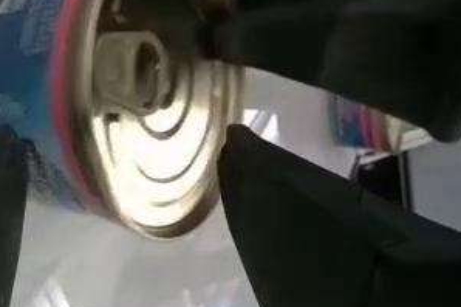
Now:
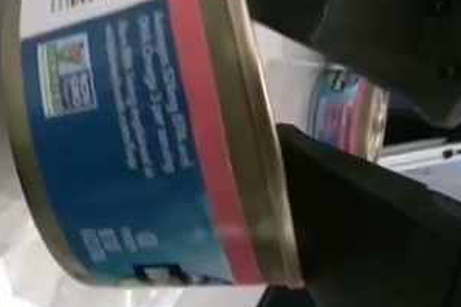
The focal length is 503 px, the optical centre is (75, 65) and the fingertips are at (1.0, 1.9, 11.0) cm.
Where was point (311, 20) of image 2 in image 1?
[317, 64]
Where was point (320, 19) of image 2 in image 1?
[325, 63]
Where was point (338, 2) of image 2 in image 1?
[336, 49]
